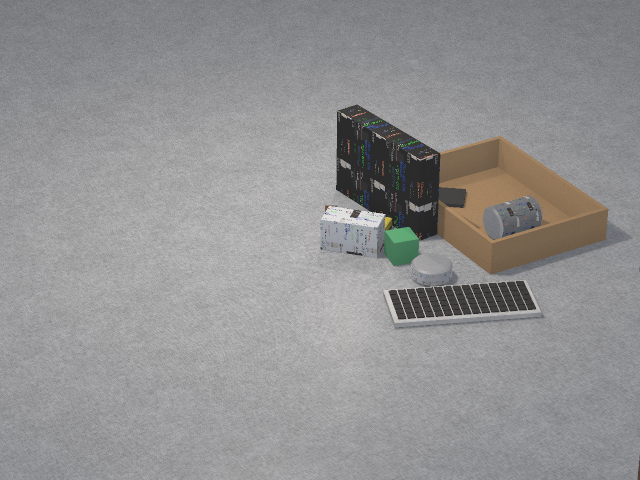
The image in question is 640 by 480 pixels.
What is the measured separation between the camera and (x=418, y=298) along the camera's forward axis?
4497 millimetres

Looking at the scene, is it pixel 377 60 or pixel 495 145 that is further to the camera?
pixel 377 60

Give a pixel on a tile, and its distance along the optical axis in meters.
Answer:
[452, 196], 4.889 meters

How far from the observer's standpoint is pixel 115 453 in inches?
158.80

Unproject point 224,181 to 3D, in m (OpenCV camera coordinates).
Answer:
(-0.214, -0.131, 4.965)

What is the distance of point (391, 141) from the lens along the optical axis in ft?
15.447

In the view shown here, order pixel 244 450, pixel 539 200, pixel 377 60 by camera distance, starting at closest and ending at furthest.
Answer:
pixel 244 450 → pixel 539 200 → pixel 377 60

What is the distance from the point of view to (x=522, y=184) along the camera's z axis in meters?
4.958

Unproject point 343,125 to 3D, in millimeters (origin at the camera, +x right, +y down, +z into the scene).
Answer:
(51, -250, 4835)

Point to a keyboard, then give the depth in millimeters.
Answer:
[461,303], 4476 millimeters

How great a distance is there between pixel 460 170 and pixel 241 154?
0.508 meters

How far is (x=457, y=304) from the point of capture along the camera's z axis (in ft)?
14.678

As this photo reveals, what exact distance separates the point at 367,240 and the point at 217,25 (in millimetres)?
1255

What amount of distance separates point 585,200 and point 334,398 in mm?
870

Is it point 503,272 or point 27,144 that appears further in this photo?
point 27,144

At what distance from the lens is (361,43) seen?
221.57 inches

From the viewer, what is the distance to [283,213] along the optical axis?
483.6 centimetres

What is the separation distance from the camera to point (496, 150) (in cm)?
500.7

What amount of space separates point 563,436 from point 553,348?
0.306 meters
